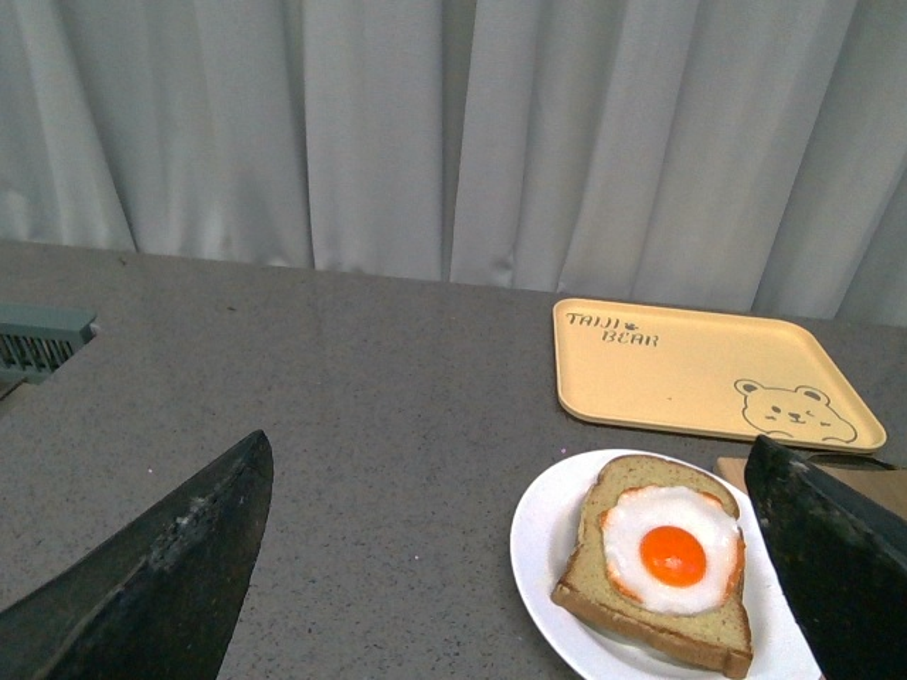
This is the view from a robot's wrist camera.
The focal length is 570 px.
<question>You're trying to reach the plate at 546,517. Move left or right?</question>
<answer>right</answer>
<question>Going 0.3 m along the direction the fingers point: short of the plate at 546,517 still? True or false?</question>
<answer>false</answer>
<question>On the wrist camera, does the arm need to shift up or down to be pointed dead at the plate at 546,517?</question>
<answer>down</answer>
